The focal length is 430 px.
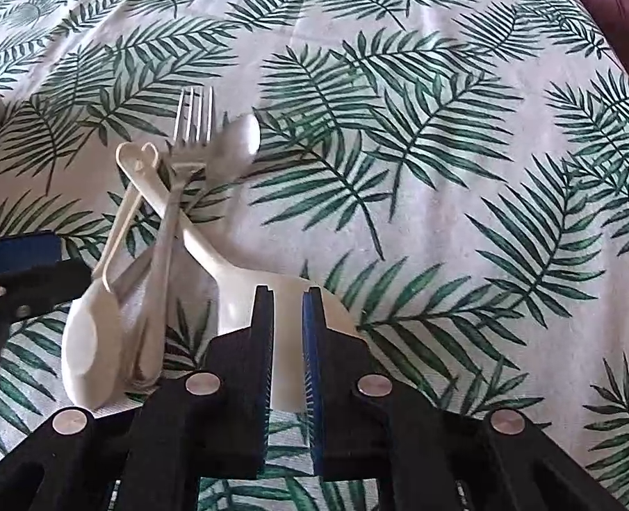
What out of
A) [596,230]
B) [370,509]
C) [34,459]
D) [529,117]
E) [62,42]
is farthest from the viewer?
[62,42]

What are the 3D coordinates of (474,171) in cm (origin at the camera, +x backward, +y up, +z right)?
(-22.5, 4.5, 9.0)

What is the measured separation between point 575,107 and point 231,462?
0.305 m

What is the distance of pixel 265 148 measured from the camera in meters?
0.239

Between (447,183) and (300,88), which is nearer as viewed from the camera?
(447,183)

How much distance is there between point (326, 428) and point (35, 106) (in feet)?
1.098

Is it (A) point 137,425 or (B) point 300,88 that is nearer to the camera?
(A) point 137,425

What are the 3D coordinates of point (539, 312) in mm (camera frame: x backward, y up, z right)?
(-183, -30, 106)

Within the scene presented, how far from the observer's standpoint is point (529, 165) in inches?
8.92

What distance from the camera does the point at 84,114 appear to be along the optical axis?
0.266 metres

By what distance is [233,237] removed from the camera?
0.210 m

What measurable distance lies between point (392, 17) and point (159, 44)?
198mm

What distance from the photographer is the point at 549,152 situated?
0.759 feet

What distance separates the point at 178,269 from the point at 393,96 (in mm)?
171

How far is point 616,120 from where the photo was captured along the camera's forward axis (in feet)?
0.806

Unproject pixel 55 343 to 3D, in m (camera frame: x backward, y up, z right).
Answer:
(-0.181, -0.048, -0.126)

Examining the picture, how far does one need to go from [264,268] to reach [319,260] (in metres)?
0.026

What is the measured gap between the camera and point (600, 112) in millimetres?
250

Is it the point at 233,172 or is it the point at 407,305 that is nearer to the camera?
the point at 407,305

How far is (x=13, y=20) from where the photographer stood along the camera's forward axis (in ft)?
1.253

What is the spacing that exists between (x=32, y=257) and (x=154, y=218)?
0.239ft

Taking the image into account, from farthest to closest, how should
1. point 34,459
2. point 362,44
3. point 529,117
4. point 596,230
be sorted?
point 362,44 → point 529,117 → point 596,230 → point 34,459

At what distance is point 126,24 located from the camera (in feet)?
1.091
